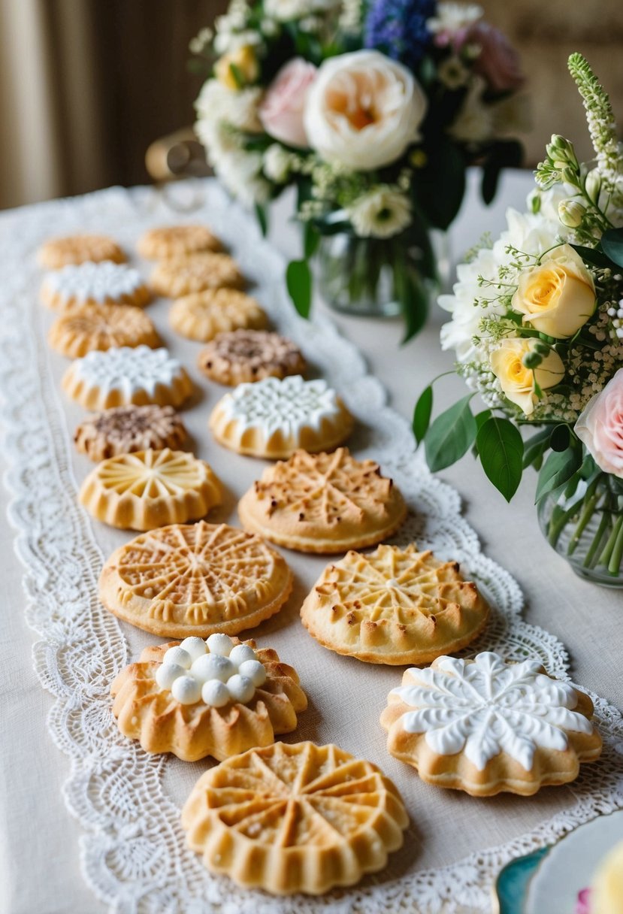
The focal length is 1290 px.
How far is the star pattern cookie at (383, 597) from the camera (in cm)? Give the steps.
Edges: (301, 607), (489, 614)
Actual span ≈ 7.7 cm
Span in pixels = √((489 - 301)² + (614 - 607)²) = 188 px
Depth = focal length × actual span / span in pixels = 1290 × 7.7 / 188 = 52.8 cm
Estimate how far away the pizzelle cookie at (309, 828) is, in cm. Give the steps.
Edges: (181, 818), (409, 818)
Actual span ≈ 7.8 cm
Span in pixels = 409 - 181 = 228 px
Depth = focal length × actual span / span in pixels = 1290 × 7.8 / 228 = 44.1 cm
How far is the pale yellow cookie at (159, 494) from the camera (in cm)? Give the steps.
Edges: (80, 503), (217, 476)
Actual span ≈ 6.6 cm
Span in pixels = √((217 - 80)² + (503 - 476)²) = 140 px
Depth = focal length × actual span / span in pixels = 1290 × 6.6 / 140 = 60.8 cm
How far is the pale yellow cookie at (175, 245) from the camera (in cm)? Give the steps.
Edges: (137, 251), (220, 240)
Actual span ≈ 5.6 cm
Span in pixels = √((220 - 137)² + (251 - 240)²) = 84 px
Depth = focal length × actual span / span in pixels = 1290 × 5.6 / 84 = 86.0 cm
